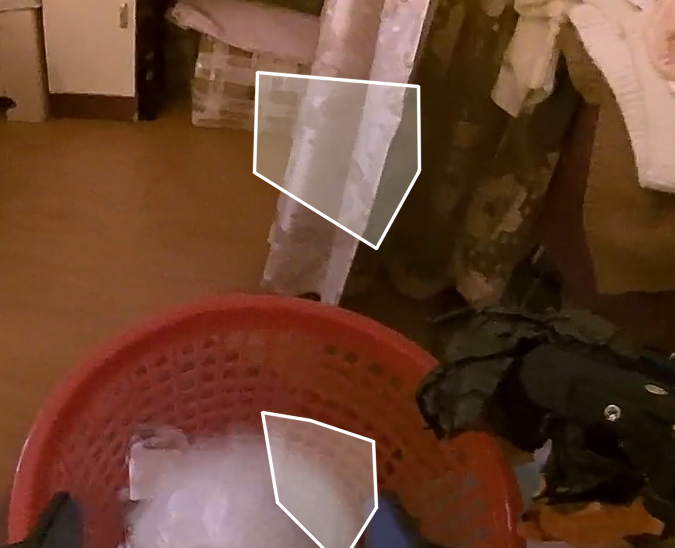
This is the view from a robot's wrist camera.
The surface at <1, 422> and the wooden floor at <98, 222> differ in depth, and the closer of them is the surface at <1, 422>.
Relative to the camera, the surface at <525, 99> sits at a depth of 62.3cm.
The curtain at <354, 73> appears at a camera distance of 64.3cm.
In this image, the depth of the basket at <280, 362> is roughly 25.2cm.
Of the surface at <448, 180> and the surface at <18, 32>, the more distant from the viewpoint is the surface at <18, 32>.
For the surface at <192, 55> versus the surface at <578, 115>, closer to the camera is the surface at <578, 115>.
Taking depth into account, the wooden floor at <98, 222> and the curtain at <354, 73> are 71.9cm apart.
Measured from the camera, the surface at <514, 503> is 19.4cm away.
